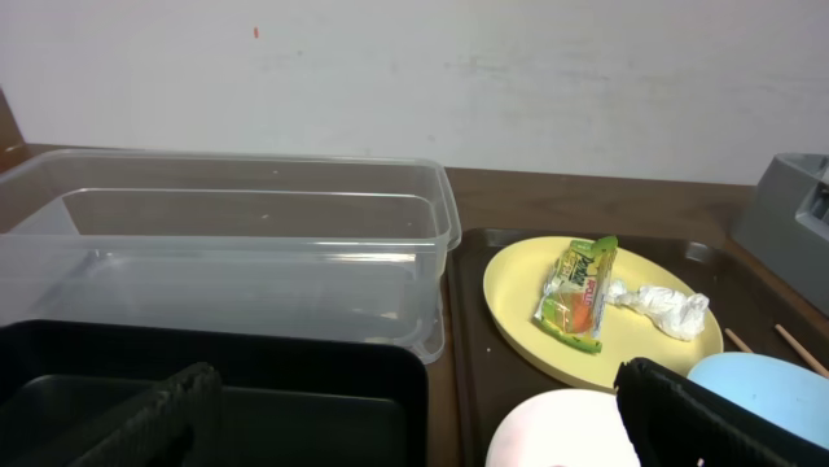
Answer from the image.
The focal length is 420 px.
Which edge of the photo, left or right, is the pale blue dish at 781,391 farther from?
left
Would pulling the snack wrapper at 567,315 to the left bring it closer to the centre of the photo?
yes
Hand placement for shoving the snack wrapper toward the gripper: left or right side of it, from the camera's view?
right
